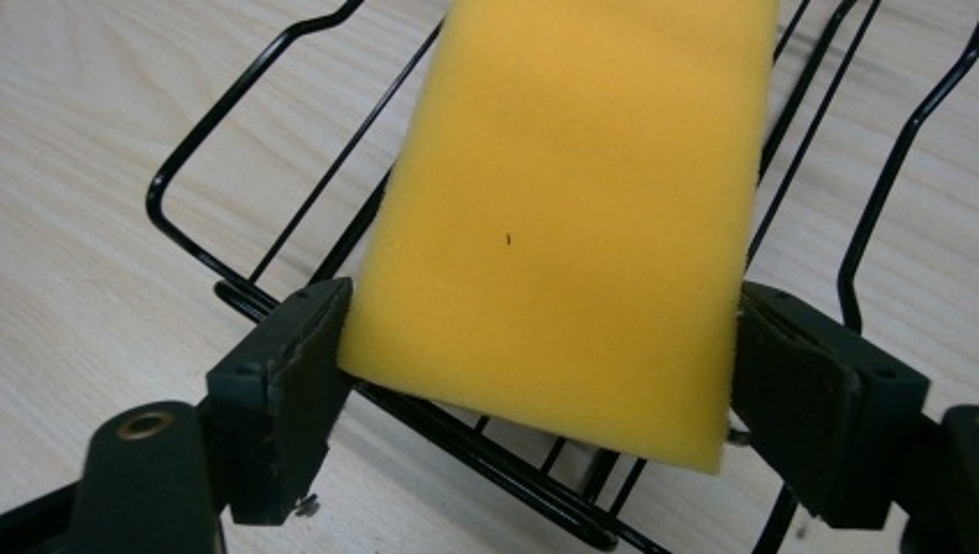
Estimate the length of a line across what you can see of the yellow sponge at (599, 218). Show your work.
True size ≈ 6.6 cm
Endpoints: (389, 193), (745, 236)
Apparent size = √((745 - 389)² + (236 - 193)²) = 359 px
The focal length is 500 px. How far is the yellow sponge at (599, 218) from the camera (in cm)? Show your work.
Depth = focal length × true size / apparent size = 500 × 6.6 / 359 = 9.2 cm
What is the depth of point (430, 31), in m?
0.192
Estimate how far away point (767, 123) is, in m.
0.175
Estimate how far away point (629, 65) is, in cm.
9.6
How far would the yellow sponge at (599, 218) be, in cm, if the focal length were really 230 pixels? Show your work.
Depth = focal length × true size / apparent size = 230 × 6.6 / 359 = 4.2 cm
